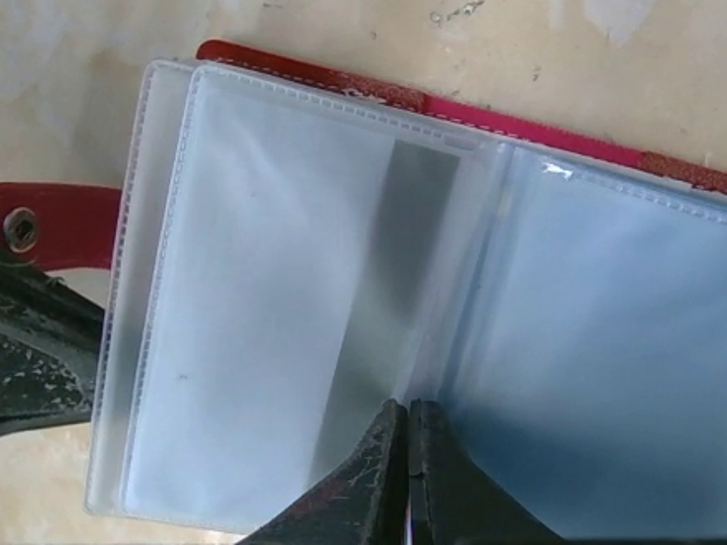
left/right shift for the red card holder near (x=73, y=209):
0.08 m left.
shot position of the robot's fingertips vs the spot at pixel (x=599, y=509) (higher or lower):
Higher.
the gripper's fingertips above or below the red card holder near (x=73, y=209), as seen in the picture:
Below.
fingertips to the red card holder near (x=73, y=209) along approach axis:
0.04 m.
